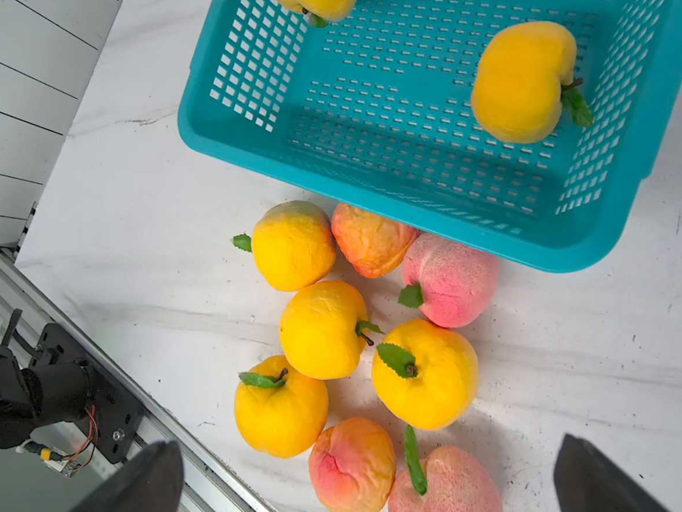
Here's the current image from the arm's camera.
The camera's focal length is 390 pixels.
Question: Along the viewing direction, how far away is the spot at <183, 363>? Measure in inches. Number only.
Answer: 17.9

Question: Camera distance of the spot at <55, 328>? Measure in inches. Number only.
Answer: 21.2

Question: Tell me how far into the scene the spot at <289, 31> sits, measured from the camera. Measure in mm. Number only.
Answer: 403

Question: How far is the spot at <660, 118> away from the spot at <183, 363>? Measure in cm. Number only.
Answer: 46.9

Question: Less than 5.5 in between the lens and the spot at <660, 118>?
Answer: nope

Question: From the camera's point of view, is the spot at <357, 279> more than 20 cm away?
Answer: yep

